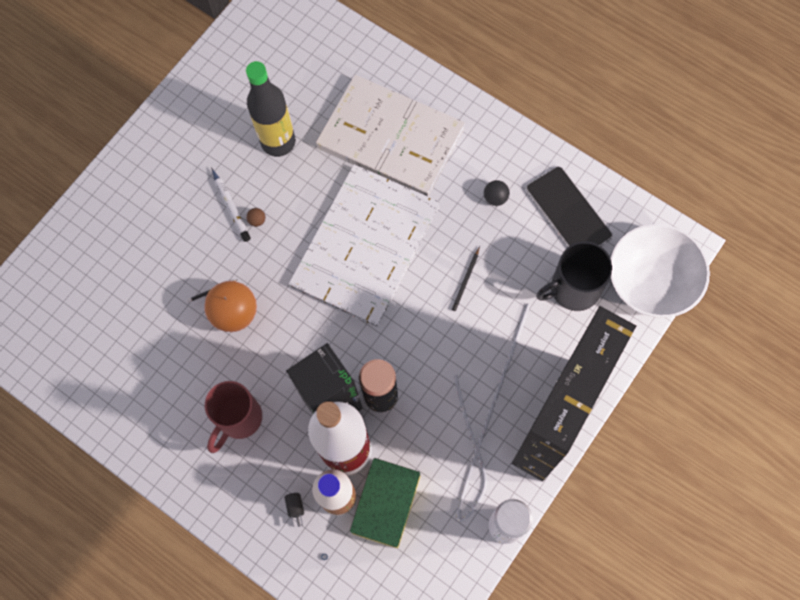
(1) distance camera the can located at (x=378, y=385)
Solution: 1.42 metres.
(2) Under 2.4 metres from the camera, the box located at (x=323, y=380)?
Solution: Yes.
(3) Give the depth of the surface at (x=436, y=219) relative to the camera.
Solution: 1.64 metres.
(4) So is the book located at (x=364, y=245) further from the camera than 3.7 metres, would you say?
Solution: No.
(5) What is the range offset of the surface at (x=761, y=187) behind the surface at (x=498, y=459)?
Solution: 1.06 metres.
